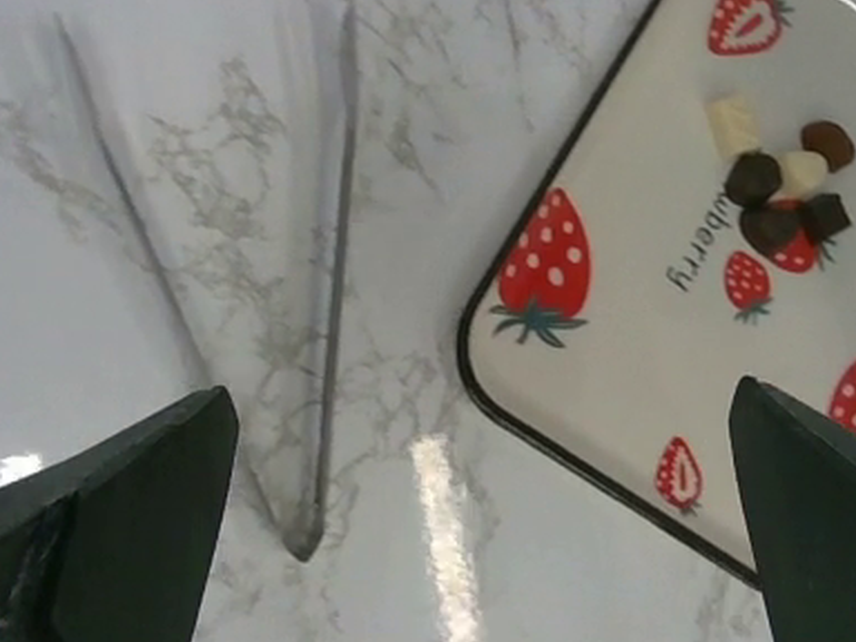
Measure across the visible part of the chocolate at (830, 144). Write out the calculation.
True span: about 3.4 cm
Opposite edges: (808, 126), (851, 161)
Span in the image = sqrt((851 - 808)^2 + (161 - 126)^2) = 55 px
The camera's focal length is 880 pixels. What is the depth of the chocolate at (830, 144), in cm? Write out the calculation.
Depth = focal length * true span / span in the image = 880 * 3.4 / 55 = 54.4 cm
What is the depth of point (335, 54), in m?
0.46
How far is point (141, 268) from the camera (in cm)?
41.5
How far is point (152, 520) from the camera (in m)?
0.11
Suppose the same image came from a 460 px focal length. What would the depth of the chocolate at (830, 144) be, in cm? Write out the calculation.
Depth = focal length * true span / span in the image = 460 * 3.4 / 55 = 28.4 cm
